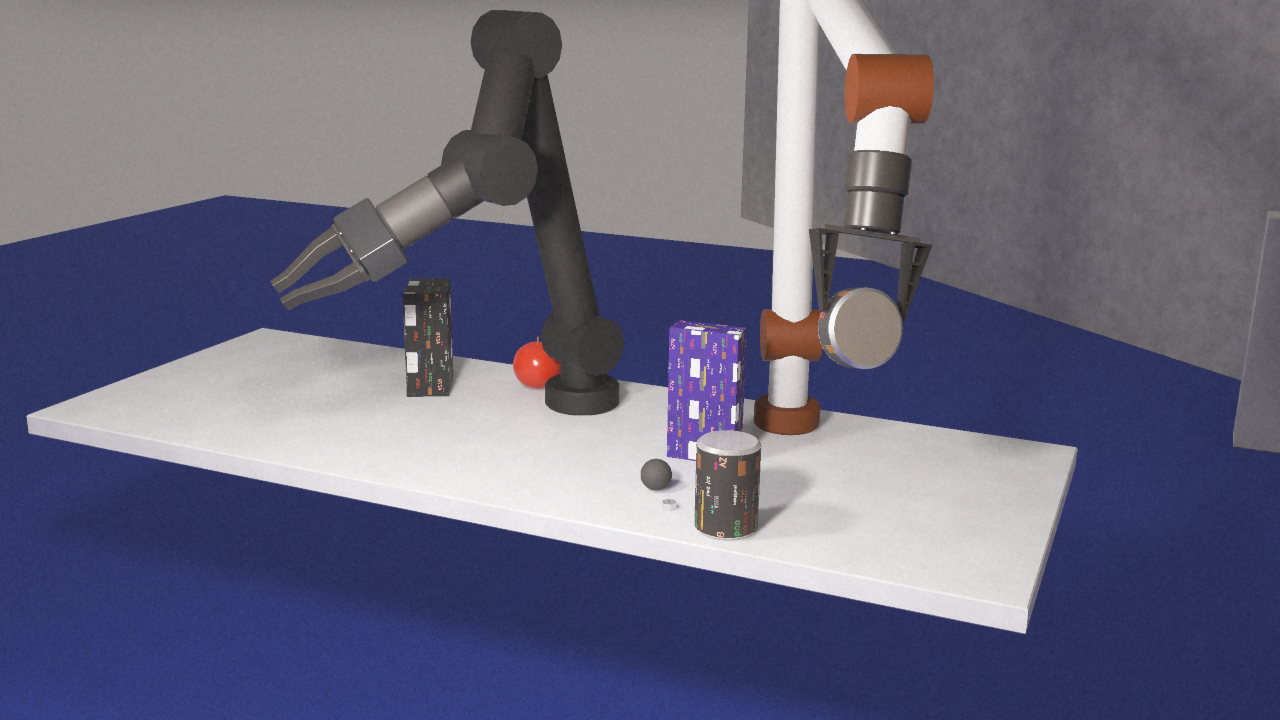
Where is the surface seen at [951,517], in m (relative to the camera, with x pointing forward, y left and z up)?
(1.555, -0.374, -0.189)

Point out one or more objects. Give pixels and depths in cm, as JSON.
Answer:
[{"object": "box", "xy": [428, 337], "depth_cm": 193.1}, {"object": "can", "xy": [860, 328], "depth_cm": 134.6}]

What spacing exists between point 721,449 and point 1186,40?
3.721 meters

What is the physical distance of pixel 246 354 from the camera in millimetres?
2154

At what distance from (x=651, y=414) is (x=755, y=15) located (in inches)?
209.01

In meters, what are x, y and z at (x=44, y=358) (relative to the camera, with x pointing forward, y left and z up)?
(4.505, 2.070, 0.005)

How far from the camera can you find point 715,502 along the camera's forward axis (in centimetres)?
146.9

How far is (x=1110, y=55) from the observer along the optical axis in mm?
4781

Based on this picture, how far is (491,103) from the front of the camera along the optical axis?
163.1cm

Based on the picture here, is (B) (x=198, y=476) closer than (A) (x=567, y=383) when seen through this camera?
No

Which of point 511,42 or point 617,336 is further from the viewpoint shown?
point 617,336

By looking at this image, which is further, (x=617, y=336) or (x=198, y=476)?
(x=198, y=476)

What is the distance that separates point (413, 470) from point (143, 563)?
1.606m

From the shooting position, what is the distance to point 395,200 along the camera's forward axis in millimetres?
1588

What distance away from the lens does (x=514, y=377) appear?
2.055 m

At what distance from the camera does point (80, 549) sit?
10.041 ft

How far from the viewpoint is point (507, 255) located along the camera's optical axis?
618.8cm

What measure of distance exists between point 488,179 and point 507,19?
0.242 m
